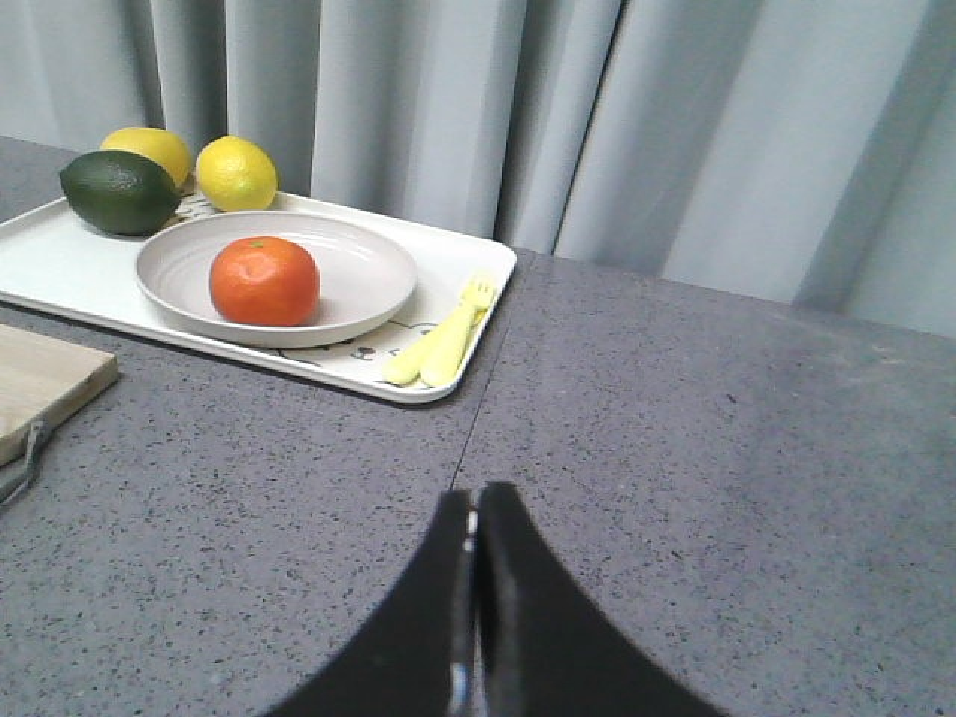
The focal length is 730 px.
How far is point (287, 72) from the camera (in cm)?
72.1
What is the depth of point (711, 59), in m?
0.63
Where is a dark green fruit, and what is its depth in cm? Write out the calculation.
Position in the image: (114, 187)
Endpoints: (88, 221), (149, 160)
Span in pixels = √((149 − 88)² + (221 − 160)²) = 86 px
Actual span ≈ 6.7 cm
Distance from the camera = focal length × actual span / span in pixels = 730 × 6.7 / 86 = 56.9 cm
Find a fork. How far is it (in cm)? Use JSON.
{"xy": [439, 366], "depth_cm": 48.5}
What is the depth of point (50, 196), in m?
0.66
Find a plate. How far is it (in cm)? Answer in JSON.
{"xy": [366, 272], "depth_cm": 61.1}
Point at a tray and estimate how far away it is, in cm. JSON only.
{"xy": [61, 268], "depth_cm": 54.6}
